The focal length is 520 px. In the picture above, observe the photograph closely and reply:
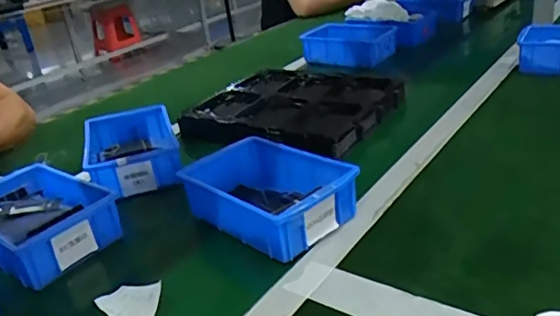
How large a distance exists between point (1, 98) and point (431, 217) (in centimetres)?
89.6

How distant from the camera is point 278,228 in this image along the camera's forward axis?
529 millimetres

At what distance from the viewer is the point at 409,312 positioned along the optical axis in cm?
47.2

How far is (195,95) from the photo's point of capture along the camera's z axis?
1.505 m

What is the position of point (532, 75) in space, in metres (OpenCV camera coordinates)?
(0.493, -0.160, 1.011)

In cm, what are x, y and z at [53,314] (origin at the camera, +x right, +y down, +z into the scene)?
(-25.5, 17.6, 58.4)

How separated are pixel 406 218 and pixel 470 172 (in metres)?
0.125

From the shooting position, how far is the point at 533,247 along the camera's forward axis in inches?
20.89

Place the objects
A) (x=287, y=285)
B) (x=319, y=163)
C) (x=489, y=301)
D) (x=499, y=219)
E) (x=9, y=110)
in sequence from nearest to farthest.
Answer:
(x=489, y=301) → (x=287, y=285) → (x=499, y=219) → (x=319, y=163) → (x=9, y=110)

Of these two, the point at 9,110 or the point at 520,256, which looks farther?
the point at 9,110

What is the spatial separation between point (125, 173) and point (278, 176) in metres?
0.221

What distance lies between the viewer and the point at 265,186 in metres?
0.703

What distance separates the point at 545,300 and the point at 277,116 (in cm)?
55.2

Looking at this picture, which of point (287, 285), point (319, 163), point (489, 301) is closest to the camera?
point (489, 301)

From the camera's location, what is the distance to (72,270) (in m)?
0.599

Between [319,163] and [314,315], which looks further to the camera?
[319,163]

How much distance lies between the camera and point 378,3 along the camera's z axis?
134.0 centimetres

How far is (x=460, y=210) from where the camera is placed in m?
0.588

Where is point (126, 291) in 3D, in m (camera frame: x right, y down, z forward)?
(-0.153, 0.133, 0.516)

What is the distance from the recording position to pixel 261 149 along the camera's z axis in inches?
27.99

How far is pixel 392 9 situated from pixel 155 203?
2.837 feet

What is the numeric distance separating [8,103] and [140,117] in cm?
32.4

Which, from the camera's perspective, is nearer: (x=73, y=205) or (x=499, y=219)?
(x=499, y=219)
